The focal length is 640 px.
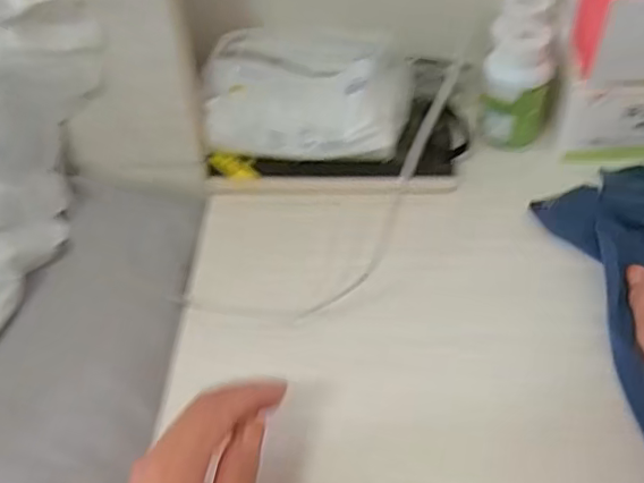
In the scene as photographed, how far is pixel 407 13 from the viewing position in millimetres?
793

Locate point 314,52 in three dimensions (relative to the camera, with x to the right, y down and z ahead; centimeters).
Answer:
(-0.6, -16.5, 56.1)

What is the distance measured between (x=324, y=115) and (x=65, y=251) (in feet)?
0.761

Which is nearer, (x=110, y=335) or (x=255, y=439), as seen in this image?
(x=255, y=439)

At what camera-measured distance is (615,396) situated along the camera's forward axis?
0.415 m

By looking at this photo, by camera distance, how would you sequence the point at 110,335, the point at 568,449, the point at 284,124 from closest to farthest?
the point at 568,449, the point at 110,335, the point at 284,124

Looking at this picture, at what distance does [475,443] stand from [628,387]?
104 mm

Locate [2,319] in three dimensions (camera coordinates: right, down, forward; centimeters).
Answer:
(-23.1, 5.6, 46.5)

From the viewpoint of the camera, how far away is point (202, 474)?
318mm

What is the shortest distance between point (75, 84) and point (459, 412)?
378 millimetres

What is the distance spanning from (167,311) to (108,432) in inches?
3.88

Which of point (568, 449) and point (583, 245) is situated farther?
point (583, 245)

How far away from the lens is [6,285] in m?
0.466

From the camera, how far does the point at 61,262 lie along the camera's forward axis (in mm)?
495

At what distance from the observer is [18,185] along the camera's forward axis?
48.6cm

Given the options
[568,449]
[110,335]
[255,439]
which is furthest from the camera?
[110,335]

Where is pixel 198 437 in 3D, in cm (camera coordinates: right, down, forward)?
(-6.1, 9.8, 32.1)

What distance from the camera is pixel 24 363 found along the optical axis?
1.458 feet

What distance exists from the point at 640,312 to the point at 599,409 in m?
0.071

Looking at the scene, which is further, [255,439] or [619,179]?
[619,179]

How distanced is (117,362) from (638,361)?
13.83 inches

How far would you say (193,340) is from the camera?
46.7 centimetres

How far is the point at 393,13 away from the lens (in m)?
0.789
